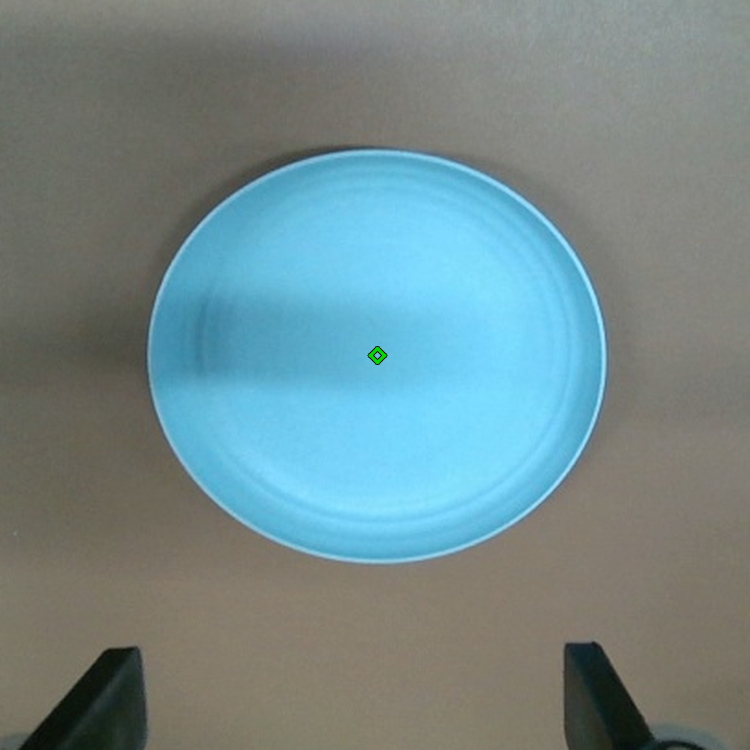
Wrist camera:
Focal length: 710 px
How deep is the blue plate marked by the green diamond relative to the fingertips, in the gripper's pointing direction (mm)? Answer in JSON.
{"result_mm": 170}
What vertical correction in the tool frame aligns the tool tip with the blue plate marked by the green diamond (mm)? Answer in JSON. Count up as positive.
{"up_mm": 58}
